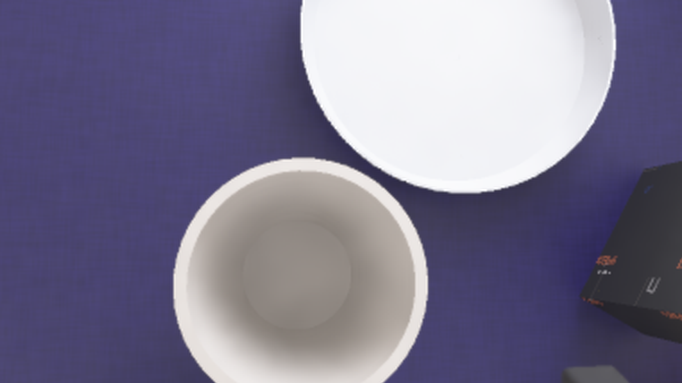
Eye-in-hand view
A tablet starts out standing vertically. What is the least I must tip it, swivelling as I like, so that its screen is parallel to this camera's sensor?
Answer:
~83°
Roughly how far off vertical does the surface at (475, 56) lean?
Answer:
~90°
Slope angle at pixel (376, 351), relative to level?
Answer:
~82°
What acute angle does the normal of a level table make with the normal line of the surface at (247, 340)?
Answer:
~78°
